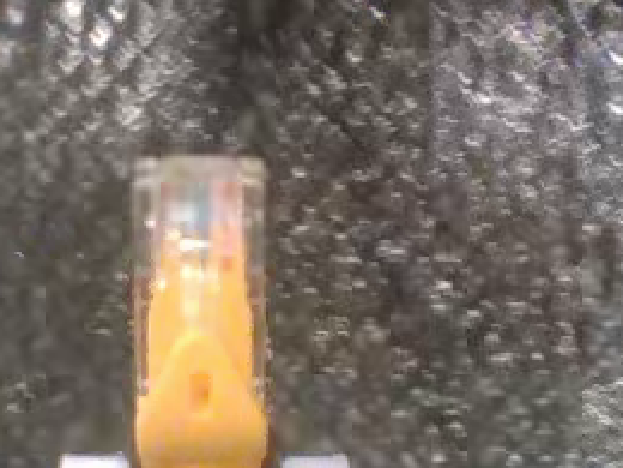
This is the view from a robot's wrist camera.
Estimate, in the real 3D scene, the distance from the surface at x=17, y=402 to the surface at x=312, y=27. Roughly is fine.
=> 114 millimeters.
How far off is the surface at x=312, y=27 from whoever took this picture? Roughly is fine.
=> 344 millimeters.
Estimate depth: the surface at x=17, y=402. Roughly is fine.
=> 350 millimeters.
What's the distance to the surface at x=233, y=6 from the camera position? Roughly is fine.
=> 345 millimeters.
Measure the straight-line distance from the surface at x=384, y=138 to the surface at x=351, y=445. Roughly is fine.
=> 72 millimeters.
